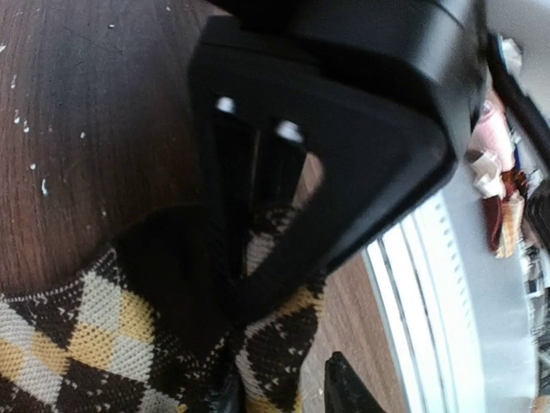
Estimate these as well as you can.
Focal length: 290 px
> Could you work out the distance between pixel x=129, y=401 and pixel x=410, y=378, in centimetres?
16.0
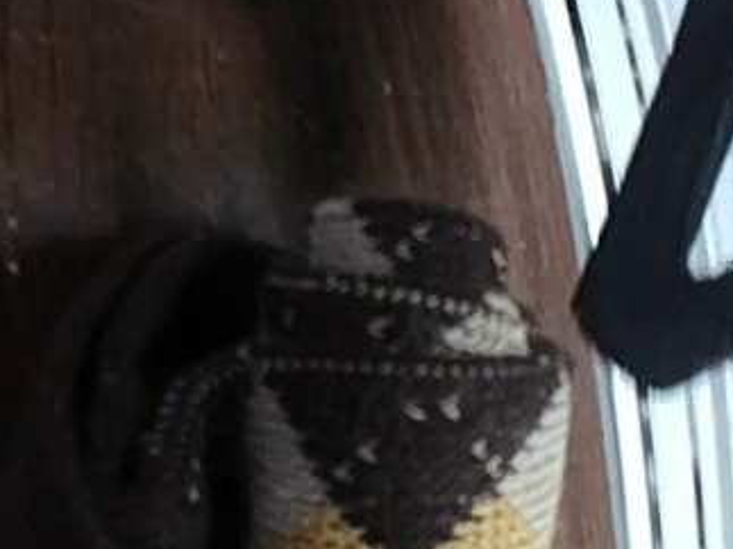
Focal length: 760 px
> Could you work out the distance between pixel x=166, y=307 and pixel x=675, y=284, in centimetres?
5.7
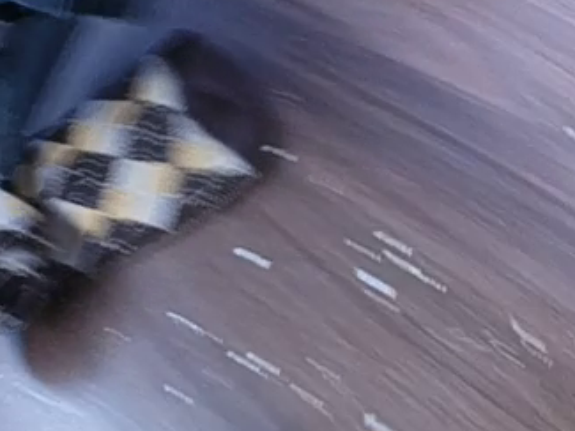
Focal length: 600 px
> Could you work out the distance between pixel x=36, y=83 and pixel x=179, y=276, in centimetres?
7.9
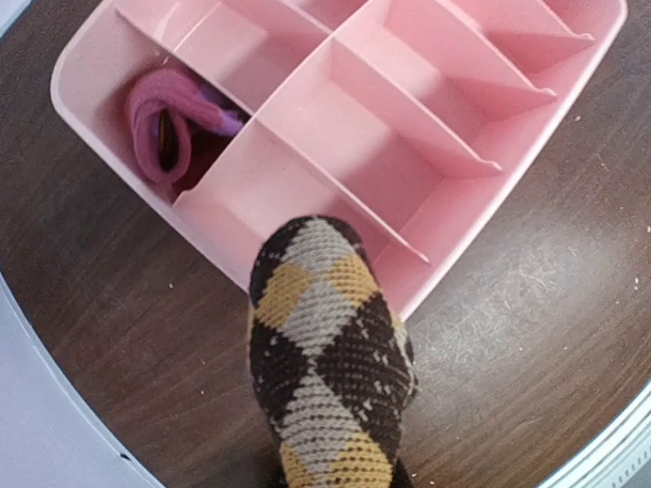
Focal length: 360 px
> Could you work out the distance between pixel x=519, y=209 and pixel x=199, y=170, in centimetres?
22.2
